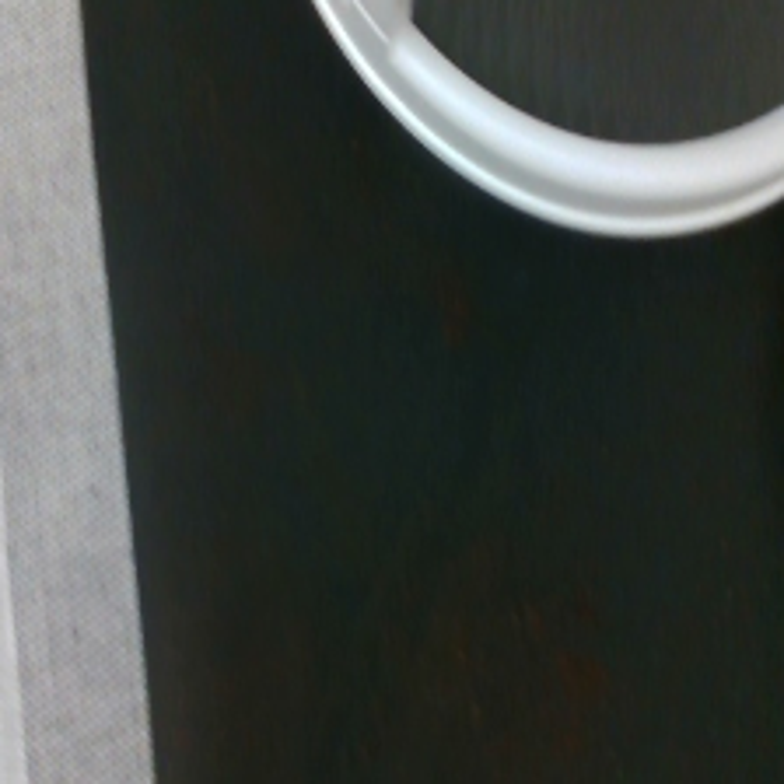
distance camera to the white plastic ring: 32 cm
